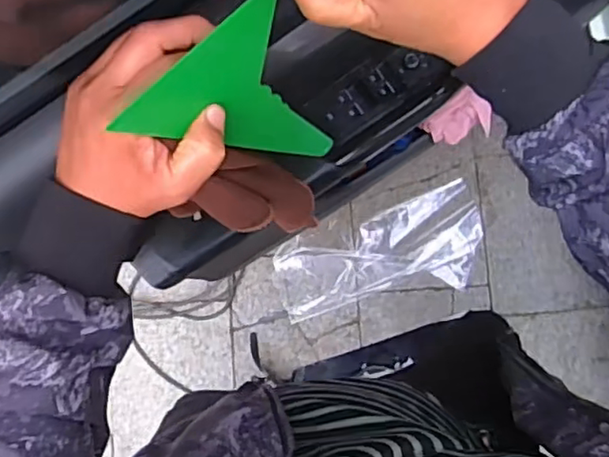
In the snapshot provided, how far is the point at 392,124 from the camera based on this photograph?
742 mm

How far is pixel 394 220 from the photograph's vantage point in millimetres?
1510

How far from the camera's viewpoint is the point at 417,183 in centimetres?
151.2

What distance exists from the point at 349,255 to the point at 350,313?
0.451 ft

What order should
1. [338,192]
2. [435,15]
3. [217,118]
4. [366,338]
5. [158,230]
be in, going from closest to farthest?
[435,15], [217,118], [158,230], [338,192], [366,338]

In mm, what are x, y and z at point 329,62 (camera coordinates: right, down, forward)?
(31, -200, 742)

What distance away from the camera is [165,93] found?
0.358 metres

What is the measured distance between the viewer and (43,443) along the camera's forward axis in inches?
15.35

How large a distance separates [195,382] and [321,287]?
377mm

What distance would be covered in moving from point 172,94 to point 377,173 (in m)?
0.594

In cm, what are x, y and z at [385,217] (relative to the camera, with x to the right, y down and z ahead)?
(19.7, -2.6, 151.3)

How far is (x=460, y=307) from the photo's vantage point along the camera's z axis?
1.462 meters

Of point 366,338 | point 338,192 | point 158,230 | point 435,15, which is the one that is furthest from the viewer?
point 366,338

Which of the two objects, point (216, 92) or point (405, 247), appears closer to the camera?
point (216, 92)

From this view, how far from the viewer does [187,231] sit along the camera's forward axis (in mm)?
718

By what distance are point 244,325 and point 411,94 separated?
0.895m

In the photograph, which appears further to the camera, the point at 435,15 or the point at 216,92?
the point at 216,92

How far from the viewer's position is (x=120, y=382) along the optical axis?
1513 mm

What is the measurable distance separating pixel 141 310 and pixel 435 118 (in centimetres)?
94.6

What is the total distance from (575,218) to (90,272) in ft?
1.058

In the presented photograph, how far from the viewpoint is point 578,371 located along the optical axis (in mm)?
1391

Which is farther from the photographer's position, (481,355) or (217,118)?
(481,355)

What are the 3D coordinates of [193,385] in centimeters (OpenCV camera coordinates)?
(-26.6, 37.5, 148.8)
